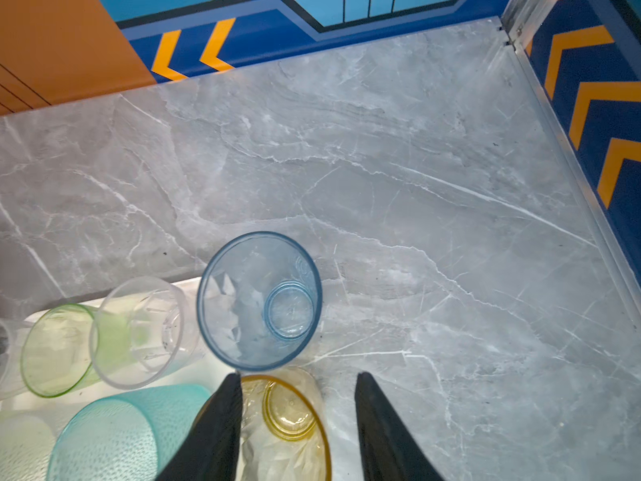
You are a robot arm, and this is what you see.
How far is point [59, 368] from where the picture was taken in centimeters? Number only.
25
In terms of distance from the camera, by what margin does point [195, 122] exceed point [524, 268] in centimeters? Number only.
8
Tell me which of point [148, 93] and point [231, 355] sits nearer to the lens.
point [231, 355]
Work out how far point [336, 29] is from the camera's viewpoint. Give it in centimeters. Number only.
41
Work out how far point [135, 450] is from the camera's viewpoint. Give it in centimeters. Number only.
17
Work out how far point [336, 29] is from point [135, 450]. Give it in centimeters. Number only.
52
